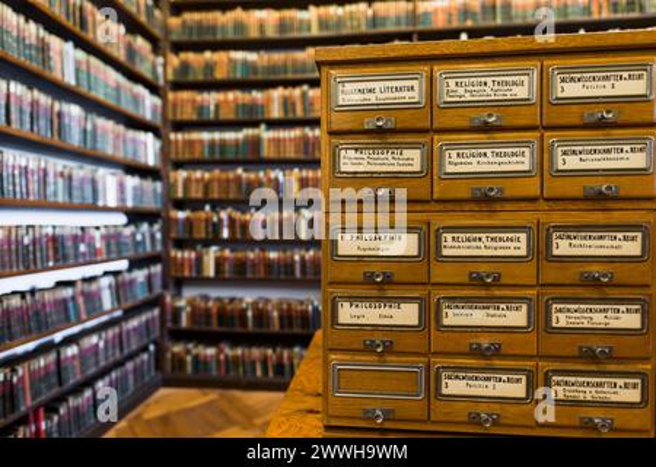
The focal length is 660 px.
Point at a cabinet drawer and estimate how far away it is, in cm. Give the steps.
Location: (599, 397)
Endpoints: (540, 384), (652, 403)
Apparent size = √((652 − 540)² + (403 − 384)²) = 114 px
Real size ≈ 14.5 cm
Distance = focal length × real size / apparent size = 660 × 14.5 / 114 = 83.9 cm
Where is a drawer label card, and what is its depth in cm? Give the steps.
Location: (598, 242)
Endpoints: (547, 242), (647, 242)
Apparent size = 647 − 547 = 100 px
Real size ≈ 12.8 cm
Distance = focal length × real size / apparent size = 660 × 12.8 / 100 = 84.5 cm
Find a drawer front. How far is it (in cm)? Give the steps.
Location: (596, 323)
Endpoints: (541, 323), (650, 324)
Apparent size = √((650 − 541)² + (324 − 323)²) = 109 px
Real size ≈ 13.9 cm
Distance = focal length × real size / apparent size = 660 × 13.9 / 109 = 84.2 cm
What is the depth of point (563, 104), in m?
0.845
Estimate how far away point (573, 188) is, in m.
0.846
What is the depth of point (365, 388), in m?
0.887
